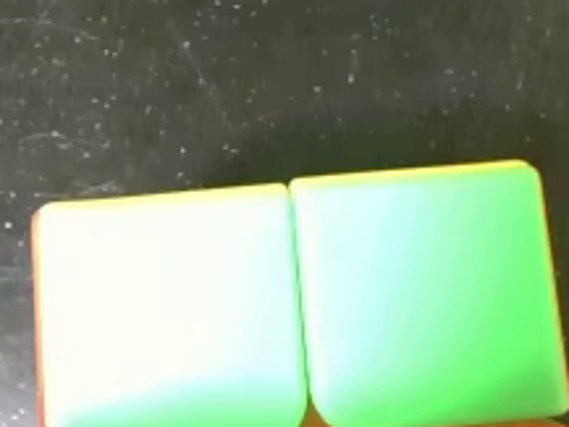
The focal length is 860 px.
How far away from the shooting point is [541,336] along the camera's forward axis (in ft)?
0.263

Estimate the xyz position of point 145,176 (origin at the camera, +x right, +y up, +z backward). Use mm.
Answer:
(-21, 6, -131)

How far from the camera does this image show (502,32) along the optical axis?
13.5 cm

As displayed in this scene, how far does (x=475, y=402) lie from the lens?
79 millimetres

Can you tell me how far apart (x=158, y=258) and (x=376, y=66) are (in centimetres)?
6.5

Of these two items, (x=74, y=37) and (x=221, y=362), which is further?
(x=74, y=37)

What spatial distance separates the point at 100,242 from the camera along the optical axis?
8.1cm

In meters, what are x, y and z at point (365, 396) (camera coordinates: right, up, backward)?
(0.008, -0.017, -0.079)

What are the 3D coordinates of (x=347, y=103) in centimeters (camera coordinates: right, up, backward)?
(1.0, 1.7, -13.3)

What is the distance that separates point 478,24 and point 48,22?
2.65 inches

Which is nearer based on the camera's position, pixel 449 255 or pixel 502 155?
pixel 449 255

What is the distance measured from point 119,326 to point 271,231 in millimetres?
16

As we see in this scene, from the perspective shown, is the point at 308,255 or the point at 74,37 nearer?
the point at 308,255

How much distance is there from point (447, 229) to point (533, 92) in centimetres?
6.1

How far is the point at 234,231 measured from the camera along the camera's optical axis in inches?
3.21

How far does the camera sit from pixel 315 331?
80 mm

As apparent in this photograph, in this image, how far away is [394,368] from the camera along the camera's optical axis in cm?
7.9

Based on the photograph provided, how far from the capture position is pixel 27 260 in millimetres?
130

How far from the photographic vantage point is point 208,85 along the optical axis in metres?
0.134

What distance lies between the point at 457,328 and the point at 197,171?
0.062 m

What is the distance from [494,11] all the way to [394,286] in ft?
0.233
